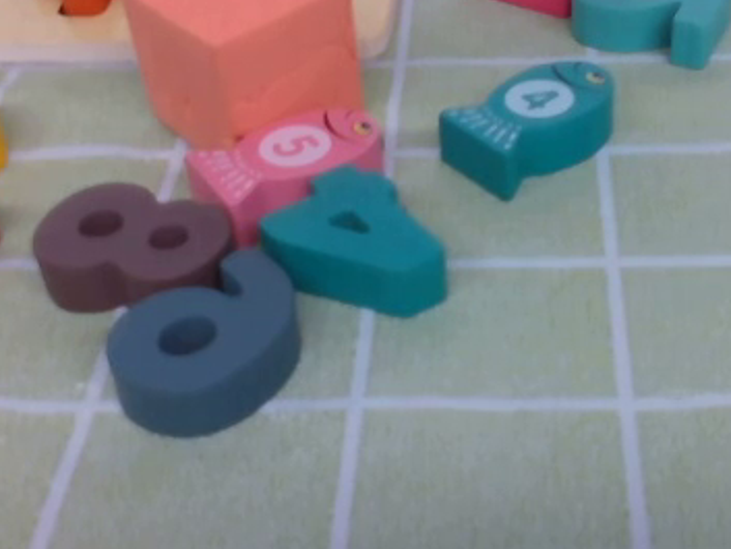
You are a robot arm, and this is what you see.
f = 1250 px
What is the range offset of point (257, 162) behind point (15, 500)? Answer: 4.9 centimeters
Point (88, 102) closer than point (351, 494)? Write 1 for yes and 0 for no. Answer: 0
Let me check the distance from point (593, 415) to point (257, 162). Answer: 9.3 centimeters
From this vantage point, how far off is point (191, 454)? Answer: 22.4 centimeters
